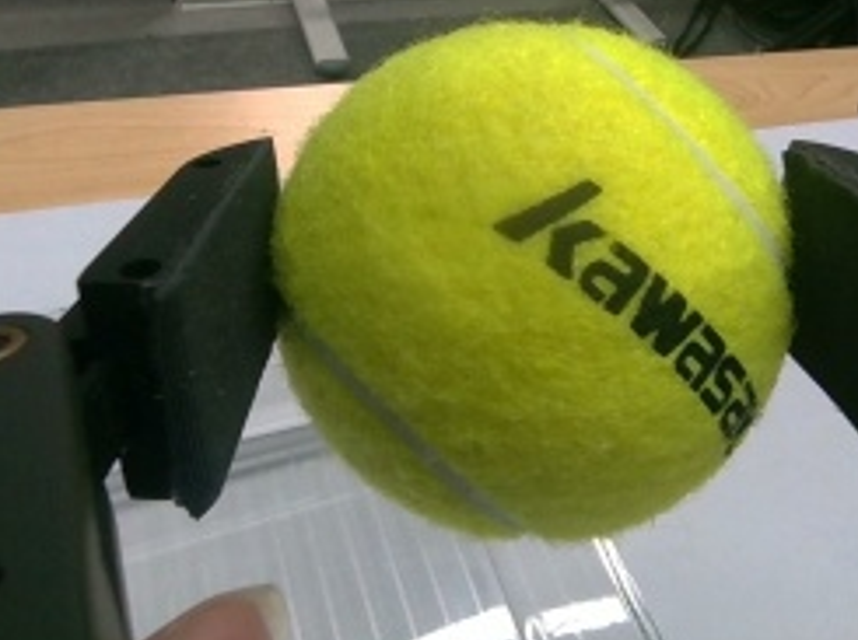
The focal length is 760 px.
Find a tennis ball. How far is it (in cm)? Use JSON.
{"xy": [534, 222], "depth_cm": 6.7}
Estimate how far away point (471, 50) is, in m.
0.08
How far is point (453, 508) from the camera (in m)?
0.08
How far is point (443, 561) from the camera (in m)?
0.23
